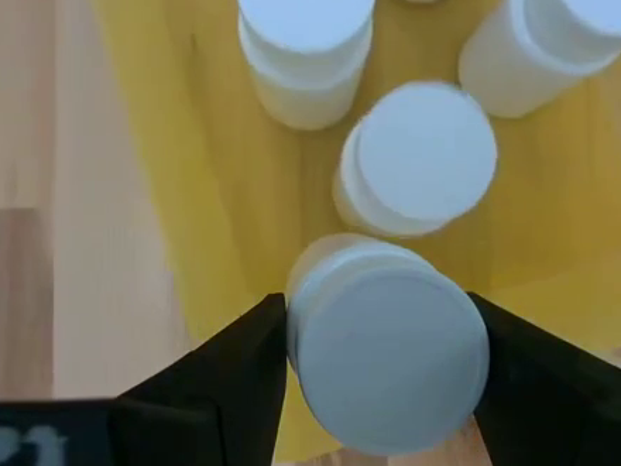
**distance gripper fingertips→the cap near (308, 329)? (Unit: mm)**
32 millimetres

